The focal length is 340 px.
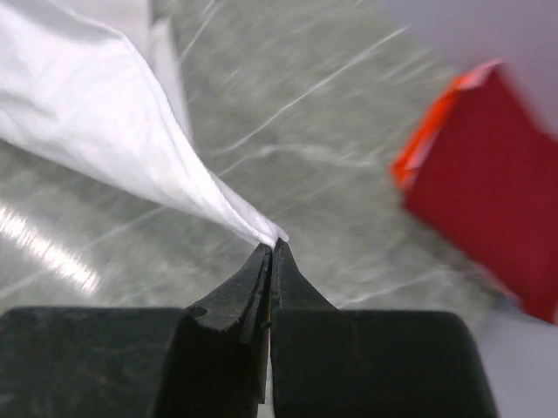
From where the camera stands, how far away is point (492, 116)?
0.42 m

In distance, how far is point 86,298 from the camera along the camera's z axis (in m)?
0.37

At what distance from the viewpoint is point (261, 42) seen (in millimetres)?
445

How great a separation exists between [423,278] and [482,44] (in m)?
0.31

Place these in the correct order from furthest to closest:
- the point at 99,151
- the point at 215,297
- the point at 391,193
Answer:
the point at 391,193
the point at 99,151
the point at 215,297

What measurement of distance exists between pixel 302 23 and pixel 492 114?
0.888 ft

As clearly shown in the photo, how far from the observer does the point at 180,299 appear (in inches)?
15.47

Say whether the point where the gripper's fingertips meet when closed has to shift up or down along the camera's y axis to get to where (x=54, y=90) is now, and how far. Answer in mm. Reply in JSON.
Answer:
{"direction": "up", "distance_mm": 93}

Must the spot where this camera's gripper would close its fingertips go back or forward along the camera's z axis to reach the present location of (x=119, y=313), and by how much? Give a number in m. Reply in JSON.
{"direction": "back", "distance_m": 0.115}

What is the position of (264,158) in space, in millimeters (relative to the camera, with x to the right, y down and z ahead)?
(-26, -61, 429)

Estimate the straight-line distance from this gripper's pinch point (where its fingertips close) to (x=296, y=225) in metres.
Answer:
0.28

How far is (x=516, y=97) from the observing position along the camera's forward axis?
44.0 centimetres

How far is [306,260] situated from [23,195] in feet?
1.08

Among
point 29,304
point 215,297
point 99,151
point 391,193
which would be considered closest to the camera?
point 215,297

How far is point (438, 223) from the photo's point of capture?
1.273 feet

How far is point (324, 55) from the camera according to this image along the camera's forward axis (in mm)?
460

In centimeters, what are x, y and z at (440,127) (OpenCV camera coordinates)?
(18.7, -9.6, 41.1)

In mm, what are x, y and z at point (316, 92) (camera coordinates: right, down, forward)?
(41, -151, 452)

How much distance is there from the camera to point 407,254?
45.2 centimetres

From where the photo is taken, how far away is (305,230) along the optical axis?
0.43 m

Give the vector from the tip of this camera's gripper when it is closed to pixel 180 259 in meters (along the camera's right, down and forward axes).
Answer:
(-0.117, 0.042, 0.248)

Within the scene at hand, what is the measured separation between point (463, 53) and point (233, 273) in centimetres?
42.3

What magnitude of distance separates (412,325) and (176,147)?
0.15m

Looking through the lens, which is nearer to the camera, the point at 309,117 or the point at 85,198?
the point at 85,198

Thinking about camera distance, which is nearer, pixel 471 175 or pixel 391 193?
pixel 471 175

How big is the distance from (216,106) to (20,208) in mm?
247
